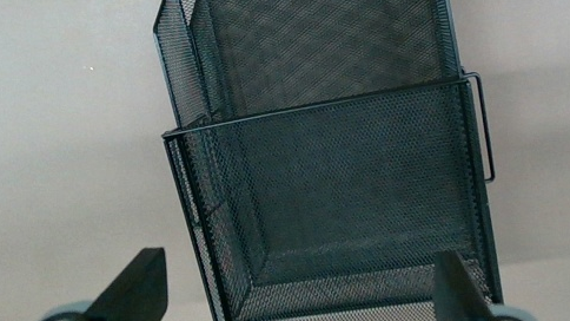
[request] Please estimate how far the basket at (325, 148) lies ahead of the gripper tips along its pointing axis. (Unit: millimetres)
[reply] 347
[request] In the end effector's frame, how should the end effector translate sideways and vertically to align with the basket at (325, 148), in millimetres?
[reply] right by 3, down by 39
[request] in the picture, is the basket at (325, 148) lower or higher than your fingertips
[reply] higher
